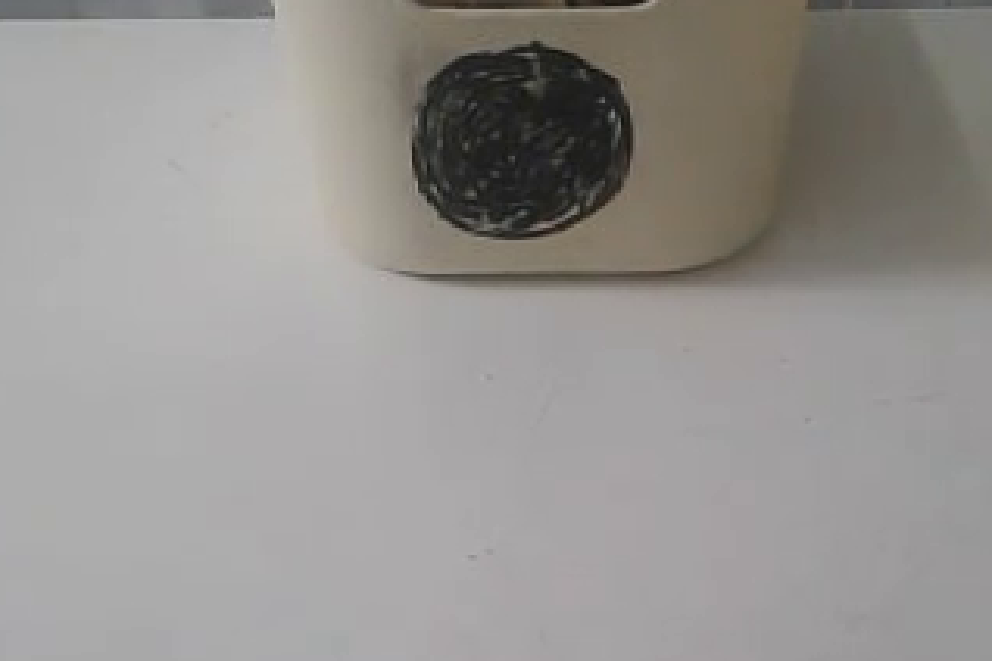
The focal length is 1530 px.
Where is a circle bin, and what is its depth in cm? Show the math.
Pixel: (572, 135)
Edges: (282, 40), (800, 40)
Apparent size = 800 - 282 = 518 px
Physical size ≈ 15.5 cm
Depth = focal length × physical size / apparent size = 1530 × 15.5 / 518 = 45.8 cm
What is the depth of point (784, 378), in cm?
45.3
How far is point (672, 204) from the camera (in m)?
0.477
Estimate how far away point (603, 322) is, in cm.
48.1
